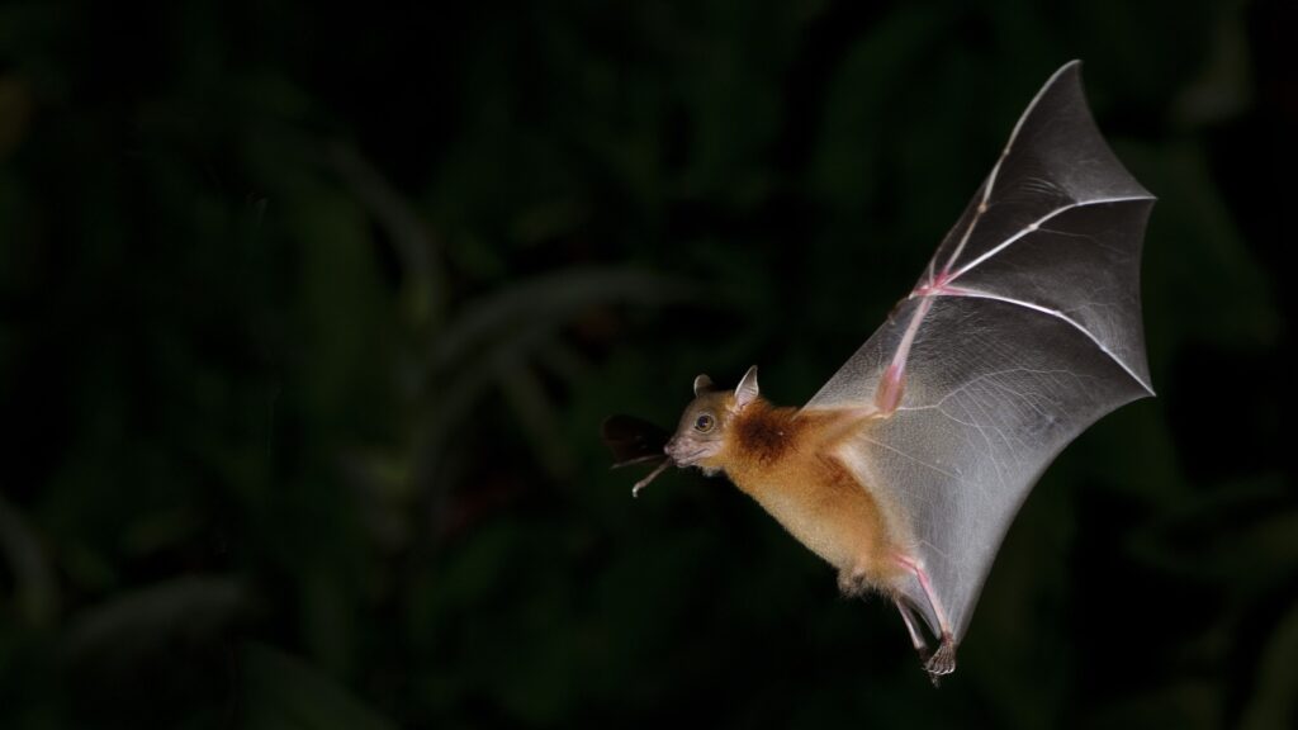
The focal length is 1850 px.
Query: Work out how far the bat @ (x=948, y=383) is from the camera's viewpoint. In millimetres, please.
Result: The camera is 703 millimetres from the bat @ (x=948, y=383).
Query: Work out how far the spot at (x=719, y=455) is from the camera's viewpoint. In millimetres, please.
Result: The camera is 611 millimetres from the spot at (x=719, y=455).
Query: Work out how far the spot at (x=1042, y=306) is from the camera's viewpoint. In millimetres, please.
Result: The camera is 750 millimetres from the spot at (x=1042, y=306).
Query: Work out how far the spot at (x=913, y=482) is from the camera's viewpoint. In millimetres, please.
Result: The camera is 678 millimetres from the spot at (x=913, y=482).
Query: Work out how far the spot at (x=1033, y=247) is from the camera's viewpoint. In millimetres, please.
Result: The camera is 756 millimetres from the spot at (x=1033, y=247).
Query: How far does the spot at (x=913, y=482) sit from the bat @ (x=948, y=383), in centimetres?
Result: approx 4.6 centimetres
